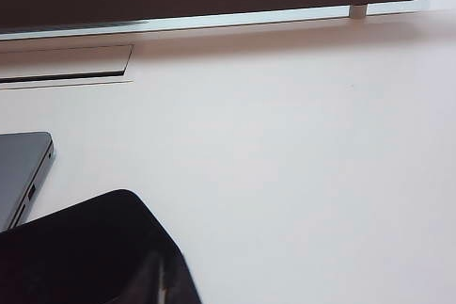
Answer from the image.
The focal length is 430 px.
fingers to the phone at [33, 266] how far Something like 18.8 cm.
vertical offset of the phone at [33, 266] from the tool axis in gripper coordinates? It's 12.9 cm down in the gripper's frame.
